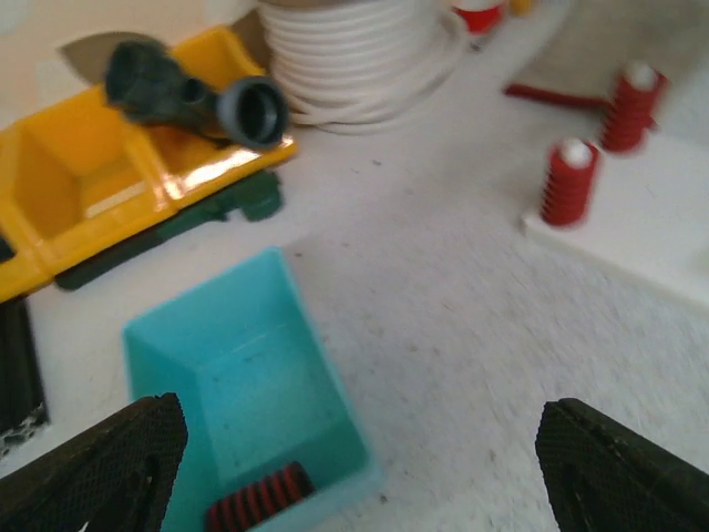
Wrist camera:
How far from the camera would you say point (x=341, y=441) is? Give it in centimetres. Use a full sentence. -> Point (x=341, y=441) sits 25.9 cm from the camera.
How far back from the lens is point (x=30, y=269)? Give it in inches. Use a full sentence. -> Point (x=30, y=269) has a depth from the camera of 14.1 in.
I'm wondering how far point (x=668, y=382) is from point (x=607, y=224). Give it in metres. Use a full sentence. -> Taking depth into account, point (x=607, y=224) and point (x=668, y=382) are 0.105 m apart.
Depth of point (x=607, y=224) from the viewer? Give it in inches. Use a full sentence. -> In this image, the depth of point (x=607, y=224) is roughly 11.2 in.
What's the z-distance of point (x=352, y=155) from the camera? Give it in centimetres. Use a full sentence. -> The z-distance from the camera to point (x=352, y=155) is 40.0 cm.
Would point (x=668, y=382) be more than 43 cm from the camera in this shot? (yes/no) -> No.
